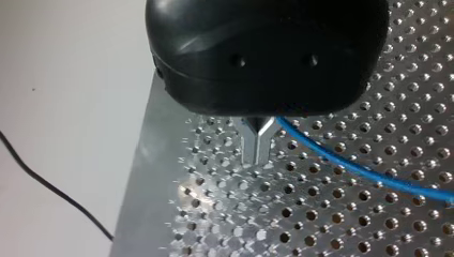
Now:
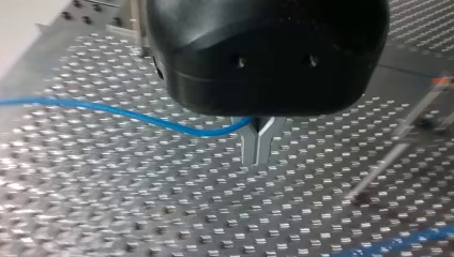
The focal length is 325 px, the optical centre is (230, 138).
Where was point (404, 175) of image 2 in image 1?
out of view
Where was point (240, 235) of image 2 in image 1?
out of view
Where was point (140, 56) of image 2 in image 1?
out of view
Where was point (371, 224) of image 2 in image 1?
out of view
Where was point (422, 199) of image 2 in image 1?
out of view
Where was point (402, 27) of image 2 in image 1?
out of view
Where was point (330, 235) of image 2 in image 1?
out of view
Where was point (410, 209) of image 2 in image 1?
out of view
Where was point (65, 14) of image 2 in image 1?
out of view
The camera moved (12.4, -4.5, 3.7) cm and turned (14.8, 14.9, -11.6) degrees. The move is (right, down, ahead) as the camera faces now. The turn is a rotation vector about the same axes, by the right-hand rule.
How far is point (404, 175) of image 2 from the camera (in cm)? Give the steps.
Match in image 1: out of view, so can't triangulate
Estimated depth ~ 36.5 cm
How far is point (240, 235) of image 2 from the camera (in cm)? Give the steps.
Match in image 1: out of view, so can't triangulate
Estimated depth ~ 30.3 cm
